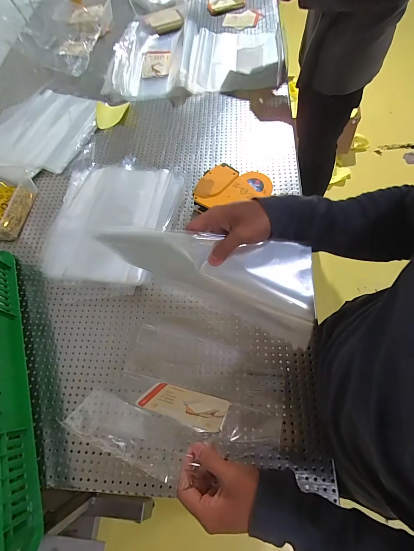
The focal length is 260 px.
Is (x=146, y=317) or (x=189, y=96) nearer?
(x=146, y=317)

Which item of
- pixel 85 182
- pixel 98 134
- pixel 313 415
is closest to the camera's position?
pixel 313 415

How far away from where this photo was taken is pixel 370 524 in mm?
285

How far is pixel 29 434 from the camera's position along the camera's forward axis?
47.8 centimetres

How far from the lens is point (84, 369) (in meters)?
0.532

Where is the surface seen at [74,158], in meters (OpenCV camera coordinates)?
(-0.380, -0.336, 0.751)

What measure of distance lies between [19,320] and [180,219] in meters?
0.422

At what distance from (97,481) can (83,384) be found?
164 mm

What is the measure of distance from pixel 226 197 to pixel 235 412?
45.2cm

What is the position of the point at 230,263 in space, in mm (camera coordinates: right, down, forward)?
(33, -17, 372)

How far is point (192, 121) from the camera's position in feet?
2.603

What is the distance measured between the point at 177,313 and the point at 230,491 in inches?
12.90

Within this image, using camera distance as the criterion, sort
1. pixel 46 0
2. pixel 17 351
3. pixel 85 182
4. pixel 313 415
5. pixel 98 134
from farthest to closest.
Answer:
pixel 46 0 → pixel 98 134 → pixel 85 182 → pixel 17 351 → pixel 313 415

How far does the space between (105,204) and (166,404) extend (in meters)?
0.459

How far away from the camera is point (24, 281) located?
2.005 ft

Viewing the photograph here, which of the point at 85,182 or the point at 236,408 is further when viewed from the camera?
the point at 85,182

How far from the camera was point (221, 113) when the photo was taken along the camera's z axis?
30.98 inches

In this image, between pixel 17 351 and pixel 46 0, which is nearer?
pixel 17 351

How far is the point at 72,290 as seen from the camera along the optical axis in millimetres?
596

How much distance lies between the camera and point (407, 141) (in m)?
1.711

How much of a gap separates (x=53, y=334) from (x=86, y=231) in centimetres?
23.9

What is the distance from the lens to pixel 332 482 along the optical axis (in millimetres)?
426

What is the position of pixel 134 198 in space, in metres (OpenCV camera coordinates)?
(-0.173, -0.186, 0.631)
